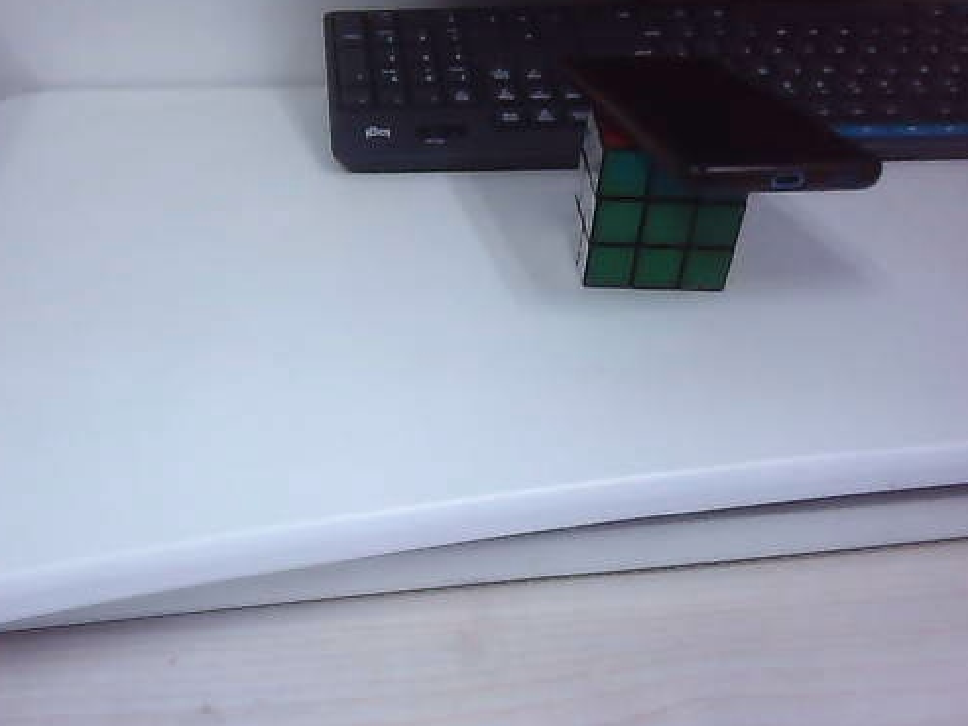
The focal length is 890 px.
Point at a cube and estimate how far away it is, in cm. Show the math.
Position in the image: (652, 231)
Edges: (576, 198), (741, 223)
Span in the image = √((741 − 576)² + (223 − 198)²) = 167 px
Real span ≈ 6.6 cm
Depth = focal length × real span ÷ span in the image = 890 × 6.6 ÷ 167 = 35.2 cm
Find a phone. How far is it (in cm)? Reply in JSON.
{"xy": [721, 132], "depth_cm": 33.3}
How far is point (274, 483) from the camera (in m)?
0.28
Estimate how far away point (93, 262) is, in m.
0.40
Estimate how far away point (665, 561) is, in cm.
30.3
